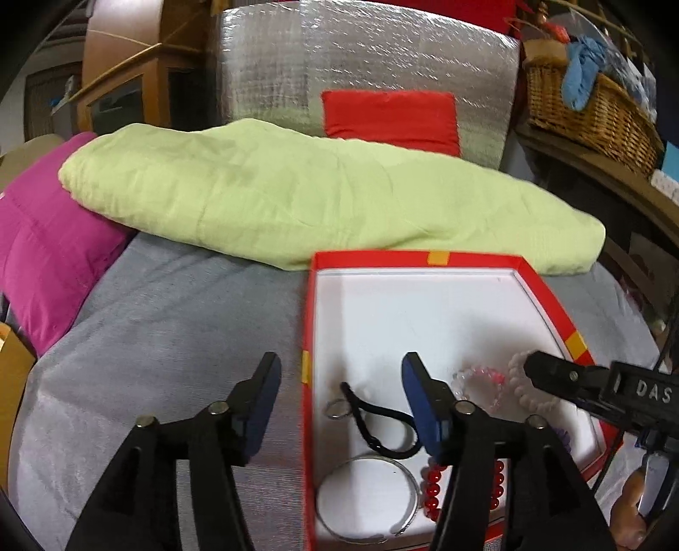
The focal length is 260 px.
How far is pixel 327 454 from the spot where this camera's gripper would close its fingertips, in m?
0.071

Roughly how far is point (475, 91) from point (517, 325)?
80.2cm

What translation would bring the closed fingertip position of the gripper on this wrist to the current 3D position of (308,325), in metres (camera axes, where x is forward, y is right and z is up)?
(0.065, -0.023, 0.008)

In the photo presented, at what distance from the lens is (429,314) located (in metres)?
0.238

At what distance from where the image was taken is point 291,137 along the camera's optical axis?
1.396 ft

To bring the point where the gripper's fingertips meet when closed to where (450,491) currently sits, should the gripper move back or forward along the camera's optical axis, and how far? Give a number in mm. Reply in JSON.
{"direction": "back", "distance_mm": 84}

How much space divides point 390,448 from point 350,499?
44 mm

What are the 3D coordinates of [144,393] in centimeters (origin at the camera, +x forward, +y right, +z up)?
(16.1, -16.5, -8.7)

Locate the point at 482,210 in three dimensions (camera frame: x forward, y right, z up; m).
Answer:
(0.312, 0.201, 0.113)

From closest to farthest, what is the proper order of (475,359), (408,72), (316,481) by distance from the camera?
(316,481)
(475,359)
(408,72)

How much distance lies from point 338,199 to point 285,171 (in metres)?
0.077

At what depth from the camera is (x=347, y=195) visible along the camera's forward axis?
28.3 centimetres

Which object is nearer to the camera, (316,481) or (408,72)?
(316,481)

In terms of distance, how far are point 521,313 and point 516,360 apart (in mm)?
82

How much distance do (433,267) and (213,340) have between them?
0.242 m

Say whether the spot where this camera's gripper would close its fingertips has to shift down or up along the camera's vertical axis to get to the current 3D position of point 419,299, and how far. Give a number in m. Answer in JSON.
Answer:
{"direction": "up", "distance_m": 0.026}

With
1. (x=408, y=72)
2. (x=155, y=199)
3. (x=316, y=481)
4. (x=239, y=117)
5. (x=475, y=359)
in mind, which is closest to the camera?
(x=316, y=481)

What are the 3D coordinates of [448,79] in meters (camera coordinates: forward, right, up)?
(0.564, 0.346, 0.672)

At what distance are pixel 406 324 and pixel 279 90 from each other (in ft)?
2.681

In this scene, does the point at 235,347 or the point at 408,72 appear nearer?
the point at 235,347

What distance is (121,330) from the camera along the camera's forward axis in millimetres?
204

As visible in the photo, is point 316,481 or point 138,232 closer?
point 316,481

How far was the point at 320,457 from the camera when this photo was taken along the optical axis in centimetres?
14.0

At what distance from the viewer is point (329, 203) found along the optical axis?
0.274m

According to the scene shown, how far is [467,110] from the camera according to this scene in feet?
2.040

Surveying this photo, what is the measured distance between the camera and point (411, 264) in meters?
0.279

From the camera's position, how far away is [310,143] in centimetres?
42.0
